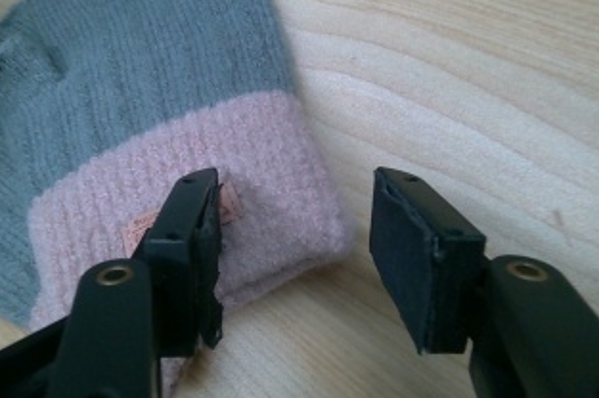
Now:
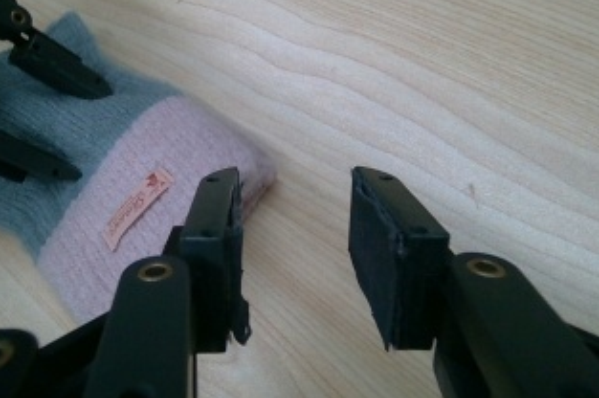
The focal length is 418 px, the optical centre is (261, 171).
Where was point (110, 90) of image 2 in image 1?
moved
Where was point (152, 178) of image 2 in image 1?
moved
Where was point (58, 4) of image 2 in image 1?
[16, 2]
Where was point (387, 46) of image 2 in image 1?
[424, 24]
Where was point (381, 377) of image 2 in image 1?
out of view
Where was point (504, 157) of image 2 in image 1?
out of view
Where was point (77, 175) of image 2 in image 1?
moved
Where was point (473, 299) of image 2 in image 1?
on the gripper
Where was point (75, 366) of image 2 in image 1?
on the gripper
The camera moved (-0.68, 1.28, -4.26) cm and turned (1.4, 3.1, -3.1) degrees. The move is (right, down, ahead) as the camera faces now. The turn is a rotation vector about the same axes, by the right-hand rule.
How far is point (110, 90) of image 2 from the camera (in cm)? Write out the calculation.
Match in image 1: it moved, so can't triangulate
Estimated depth ≈ 18.8 cm
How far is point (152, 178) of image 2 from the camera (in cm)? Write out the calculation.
Match in image 1: it moved, so can't triangulate
Estimated depth ≈ 14.8 cm
